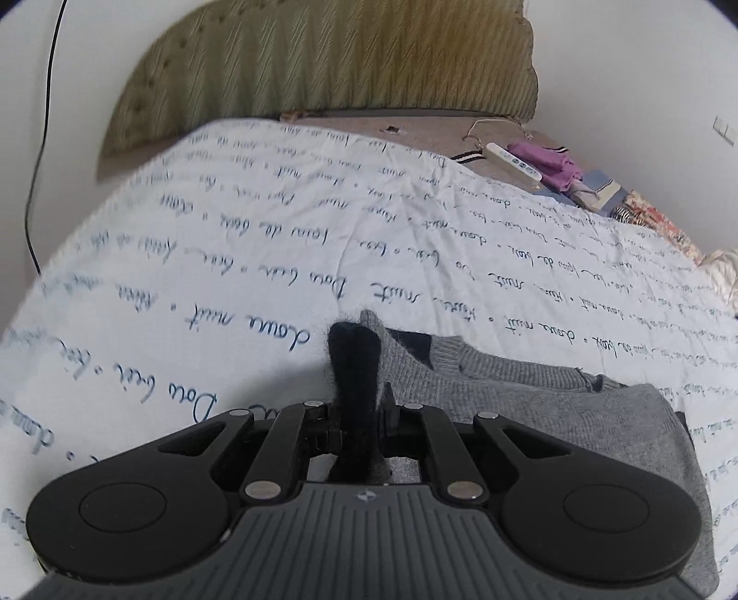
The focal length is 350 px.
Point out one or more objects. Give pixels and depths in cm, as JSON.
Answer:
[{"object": "padded olive headboard", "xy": [322, 60], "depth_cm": 67.1}, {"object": "grey knitted garment", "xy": [507, 383], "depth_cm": 25.1}, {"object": "printed bedsheet", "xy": [230, 240], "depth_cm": 30.9}, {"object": "grey knit sweater", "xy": [530, 383], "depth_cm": 26.7}, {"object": "white power strip", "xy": [512, 161], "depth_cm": 78.6}]

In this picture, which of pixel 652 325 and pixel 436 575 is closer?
pixel 436 575

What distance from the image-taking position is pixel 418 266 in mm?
344

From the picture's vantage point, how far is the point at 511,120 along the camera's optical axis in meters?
1.463

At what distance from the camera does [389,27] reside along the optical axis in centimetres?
70.3

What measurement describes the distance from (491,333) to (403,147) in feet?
1.244

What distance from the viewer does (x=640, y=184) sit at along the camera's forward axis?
56.38 inches

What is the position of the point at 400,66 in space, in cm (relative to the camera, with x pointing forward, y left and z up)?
(83.9, -11.2, 72.8)

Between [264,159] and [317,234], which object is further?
[264,159]

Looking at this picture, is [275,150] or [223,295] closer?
[223,295]

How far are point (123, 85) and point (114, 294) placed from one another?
52.8 cm

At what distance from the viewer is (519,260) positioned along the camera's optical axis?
40.5 centimetres

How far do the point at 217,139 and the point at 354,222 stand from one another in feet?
0.900

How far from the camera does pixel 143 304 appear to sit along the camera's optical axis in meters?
0.230

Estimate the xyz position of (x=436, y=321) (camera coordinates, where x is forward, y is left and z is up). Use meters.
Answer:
(0.298, -0.064, -0.011)

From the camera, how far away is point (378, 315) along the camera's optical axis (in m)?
0.285

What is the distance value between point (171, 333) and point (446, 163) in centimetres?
50.0

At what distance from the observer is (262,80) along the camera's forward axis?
2.007 ft
